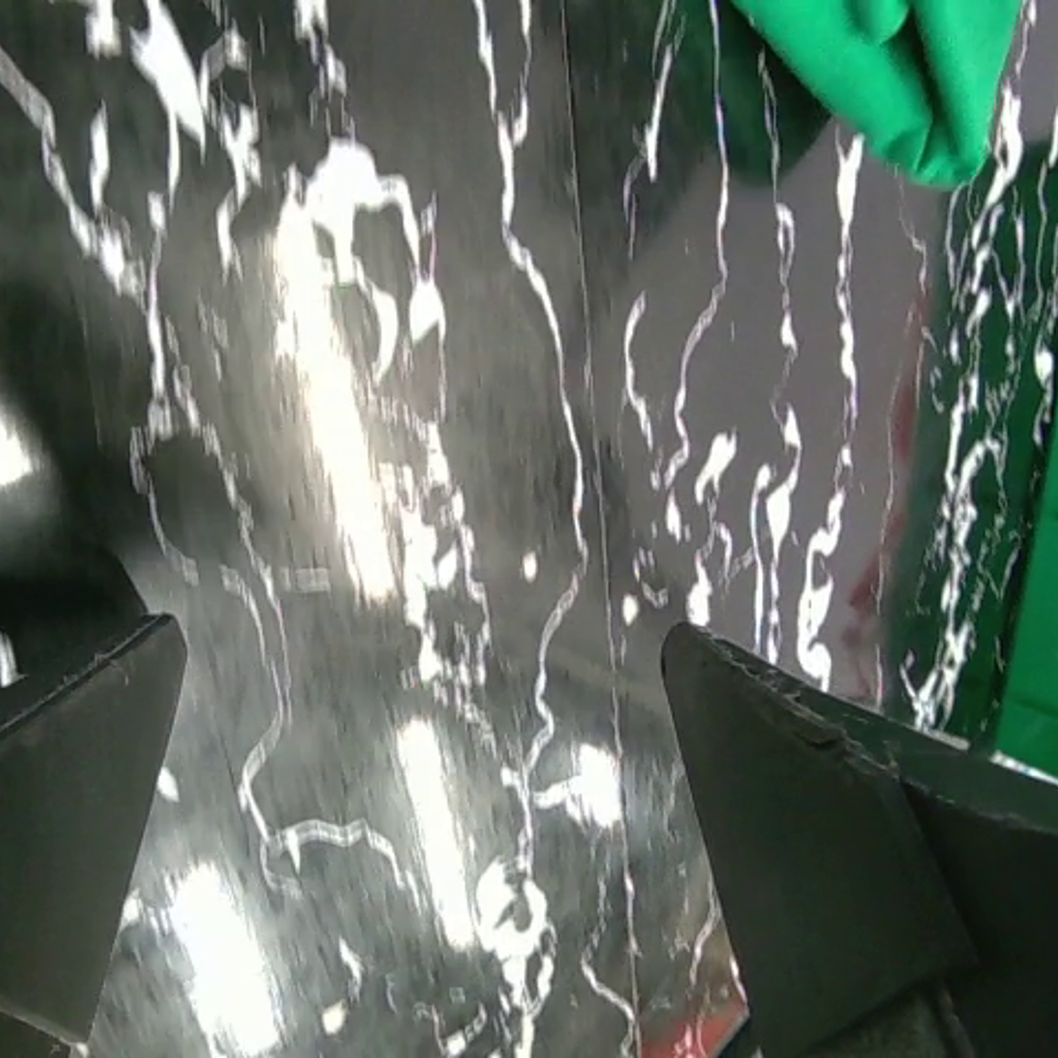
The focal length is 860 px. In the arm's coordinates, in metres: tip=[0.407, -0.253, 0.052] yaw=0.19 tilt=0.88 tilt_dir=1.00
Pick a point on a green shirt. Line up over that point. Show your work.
Green shirt: pixel (893, 78)
Spot straight below the gripper: (302, 590)
Gap right in the picture: about 0.165 m
Gap up in the picture: about 0.117 m
Picture right, in the arm's axes = (cos(yaw), sin(yaw)) = (cos(0.19), sin(0.19)) = (0.982, 0.189)
Picture up, in the arm's axes = (-sin(yaw), cos(yaw)) = (-0.189, 0.982)
Move = gap right * picture right + gap up * picture up = 0.165 * (0.982, 0.189) + 0.117 * (-0.189, 0.982) = (0.140, 0.146) m
Target = tip + move = (0.407, -0.253) + (0.140, 0.146) = (0.547, -0.107) m
Distance to move = sqrt(0.140^2 + 0.146^2) = 0.202 m
Lined up already (within 0.02 m)? 0.202 >= 0.02, so no
